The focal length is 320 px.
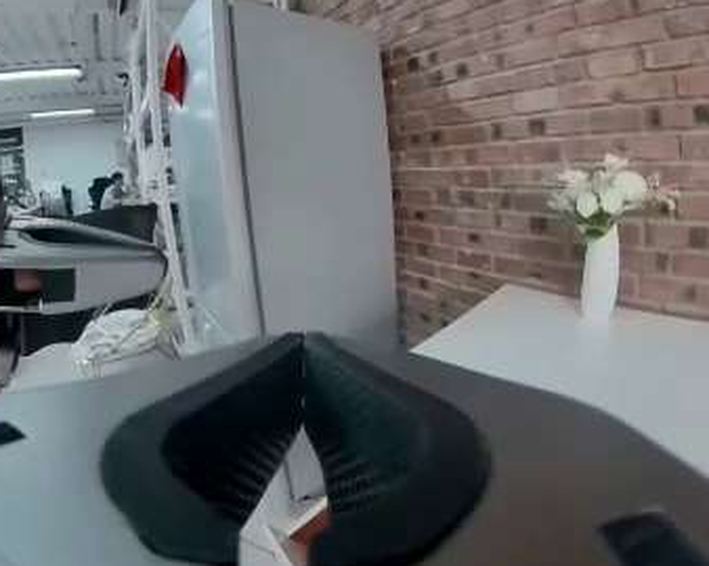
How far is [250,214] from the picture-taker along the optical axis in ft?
2.195

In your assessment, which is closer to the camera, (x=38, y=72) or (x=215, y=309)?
(x=215, y=309)

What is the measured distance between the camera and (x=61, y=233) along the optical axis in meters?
0.155

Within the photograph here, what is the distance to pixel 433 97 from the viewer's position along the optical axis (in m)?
0.816

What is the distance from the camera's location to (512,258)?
32.85 inches

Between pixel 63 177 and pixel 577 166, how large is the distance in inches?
209.79

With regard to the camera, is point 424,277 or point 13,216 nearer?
point 13,216

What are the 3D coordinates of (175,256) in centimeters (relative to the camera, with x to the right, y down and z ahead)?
(-65.4, -6.8, 106.6)

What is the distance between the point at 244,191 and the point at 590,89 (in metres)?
0.800

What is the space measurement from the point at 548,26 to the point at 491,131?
0.293 m

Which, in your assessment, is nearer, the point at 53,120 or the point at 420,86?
the point at 420,86

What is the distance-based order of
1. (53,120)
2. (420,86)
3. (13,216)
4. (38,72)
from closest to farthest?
1. (13,216)
2. (420,86)
3. (38,72)
4. (53,120)

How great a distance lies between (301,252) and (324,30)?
23.54 inches

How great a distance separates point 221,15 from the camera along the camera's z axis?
0.471 metres

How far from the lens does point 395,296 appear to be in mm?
1124

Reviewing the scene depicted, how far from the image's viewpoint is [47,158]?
2.951 meters

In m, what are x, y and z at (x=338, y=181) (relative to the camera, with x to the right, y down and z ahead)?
(-0.039, -0.269, 0.820)

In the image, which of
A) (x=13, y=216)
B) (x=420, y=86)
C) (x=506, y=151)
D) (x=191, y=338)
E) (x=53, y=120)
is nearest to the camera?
(x=13, y=216)

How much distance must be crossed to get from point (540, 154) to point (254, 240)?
704 millimetres

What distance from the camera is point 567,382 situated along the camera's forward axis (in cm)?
50.4

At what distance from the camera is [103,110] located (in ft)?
10.321

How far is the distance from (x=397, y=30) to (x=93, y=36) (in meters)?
4.133

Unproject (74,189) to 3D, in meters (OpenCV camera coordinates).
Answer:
(-3.942, -1.065, 3.347)
